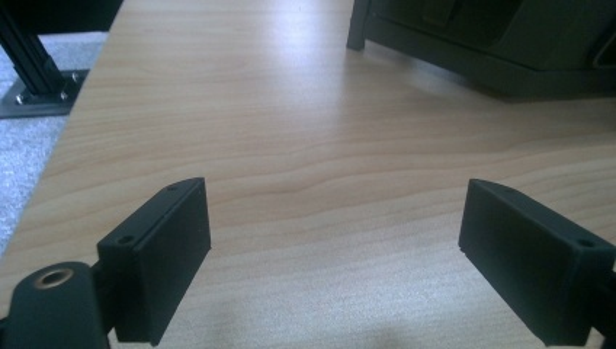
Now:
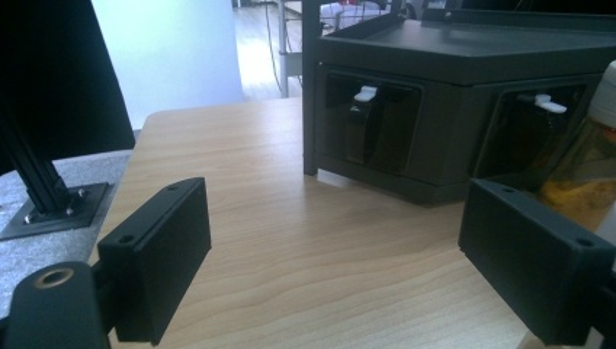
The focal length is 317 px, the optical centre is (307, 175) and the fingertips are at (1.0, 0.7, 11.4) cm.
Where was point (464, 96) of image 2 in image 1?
out of view
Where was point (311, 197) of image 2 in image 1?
[356, 74]
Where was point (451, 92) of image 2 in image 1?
out of view
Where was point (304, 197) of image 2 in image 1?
[346, 73]
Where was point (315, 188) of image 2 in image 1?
[361, 65]
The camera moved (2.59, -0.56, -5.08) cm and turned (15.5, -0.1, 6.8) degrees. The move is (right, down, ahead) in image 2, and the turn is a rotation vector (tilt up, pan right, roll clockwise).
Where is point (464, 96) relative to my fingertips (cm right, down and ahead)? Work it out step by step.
Same point in image 1: out of view, so can't triangulate
Estimated depth ≈ 20.2 cm
Right of the camera = (x - centre x) * depth / focal length = (464 - 307) * 20.2 / 317 = 10.0 cm
Down from the camera = (y - centre y) * depth / focal length = (96 - 175) * 20.2 / 317 = -5.0 cm
From the fingertips = (right, down, depth) - fingertips = (10.0, -5.0, 20.2) - (1.0, 0.7, 11.4) = (9.0, -5.7, 8.8) cm
Would closing now pinch that exact spot? no
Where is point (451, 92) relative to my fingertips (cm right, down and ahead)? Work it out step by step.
Same point in image 1: out of view, so can't triangulate
Estimated depth ≈ 20.4 cm
Right of the camera = (x - centre x) * depth / focal length = (451 - 307) * 20.4 / 317 = 9.3 cm
Down from the camera = (y - centre y) * depth / focal length = (92 - 175) * 20.4 / 317 = -5.3 cm
From the fingertips = (right, down, depth) - fingertips = (9.3, -5.3, 20.4) - (1.0, 0.7, 11.4) = (8.3, -6.0, 9.0) cm
Would closing now pinch that exact spot? no
